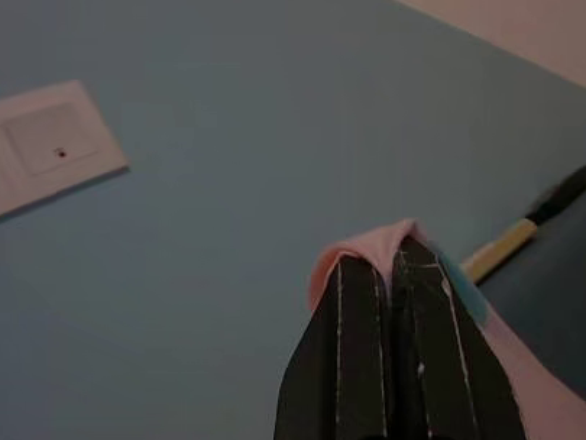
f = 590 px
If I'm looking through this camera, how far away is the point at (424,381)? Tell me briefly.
7 centimeters from the camera.
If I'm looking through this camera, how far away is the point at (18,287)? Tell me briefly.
43 centimeters from the camera.
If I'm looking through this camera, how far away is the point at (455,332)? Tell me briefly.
8 centimeters from the camera.
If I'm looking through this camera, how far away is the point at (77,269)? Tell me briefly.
45 centimeters from the camera.
